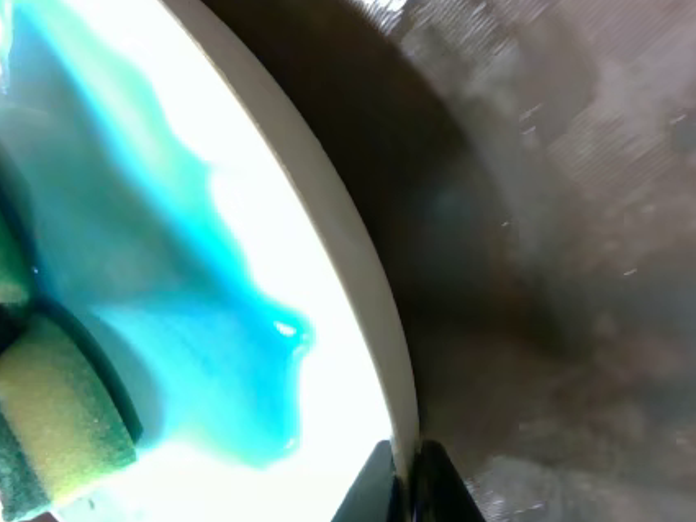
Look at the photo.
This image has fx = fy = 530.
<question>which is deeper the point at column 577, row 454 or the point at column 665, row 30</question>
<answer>The farther one is the point at column 577, row 454.</answer>
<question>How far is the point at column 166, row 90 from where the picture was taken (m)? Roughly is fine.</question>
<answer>0.10 metres from the camera.</answer>
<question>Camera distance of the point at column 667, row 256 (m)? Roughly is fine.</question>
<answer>Its depth is about 0.07 metres.</answer>
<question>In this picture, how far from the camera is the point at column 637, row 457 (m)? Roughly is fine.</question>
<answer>Around 0.08 metres.</answer>
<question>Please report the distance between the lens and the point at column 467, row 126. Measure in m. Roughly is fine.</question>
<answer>Looks like 0.08 metres.</answer>
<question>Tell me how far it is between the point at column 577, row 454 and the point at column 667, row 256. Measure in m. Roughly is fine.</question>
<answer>Roughly 0.04 metres.</answer>
